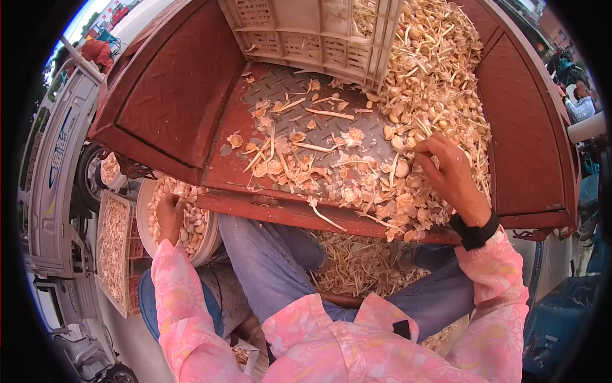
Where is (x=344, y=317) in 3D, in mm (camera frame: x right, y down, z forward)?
(58, 237, 330)

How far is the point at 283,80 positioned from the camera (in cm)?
36.4

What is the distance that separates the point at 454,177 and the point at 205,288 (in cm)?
60.0

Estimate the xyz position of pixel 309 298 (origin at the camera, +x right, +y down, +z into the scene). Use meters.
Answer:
(-0.011, 0.212, 0.371)

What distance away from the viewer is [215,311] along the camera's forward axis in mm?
392

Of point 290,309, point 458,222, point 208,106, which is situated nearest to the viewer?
point 458,222

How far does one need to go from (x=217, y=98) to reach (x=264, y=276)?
14.10 inches

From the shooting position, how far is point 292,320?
1.131 ft

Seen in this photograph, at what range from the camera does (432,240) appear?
12.69 inches

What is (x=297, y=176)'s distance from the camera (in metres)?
0.317

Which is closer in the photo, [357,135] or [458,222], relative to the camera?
[458,222]

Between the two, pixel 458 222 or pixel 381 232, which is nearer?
pixel 458 222

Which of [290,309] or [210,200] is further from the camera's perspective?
[290,309]

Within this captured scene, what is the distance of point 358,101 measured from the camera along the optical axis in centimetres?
35.4

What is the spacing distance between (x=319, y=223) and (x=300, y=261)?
23.8cm

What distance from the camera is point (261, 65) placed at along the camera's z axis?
369 mm

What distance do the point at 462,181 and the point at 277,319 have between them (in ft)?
1.355

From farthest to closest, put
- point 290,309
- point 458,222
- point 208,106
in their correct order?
point 290,309
point 208,106
point 458,222

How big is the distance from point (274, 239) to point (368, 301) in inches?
9.44

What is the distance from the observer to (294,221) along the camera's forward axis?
32.1cm

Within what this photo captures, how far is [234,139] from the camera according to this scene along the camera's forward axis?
0.328 metres

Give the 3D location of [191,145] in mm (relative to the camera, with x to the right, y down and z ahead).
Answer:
(-210, -87, 277)

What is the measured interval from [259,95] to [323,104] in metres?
0.135
